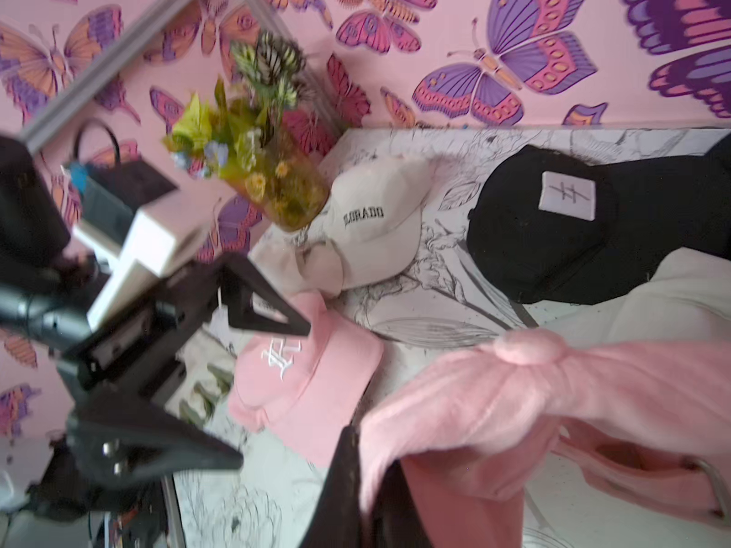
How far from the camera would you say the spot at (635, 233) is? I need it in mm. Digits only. 285
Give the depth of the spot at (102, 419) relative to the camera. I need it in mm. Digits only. 143
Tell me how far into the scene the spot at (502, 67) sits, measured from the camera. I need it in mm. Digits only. 442
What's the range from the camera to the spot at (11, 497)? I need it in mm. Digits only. 353
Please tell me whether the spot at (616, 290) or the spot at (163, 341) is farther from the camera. spot at (616, 290)
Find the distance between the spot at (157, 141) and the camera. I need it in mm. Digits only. 623
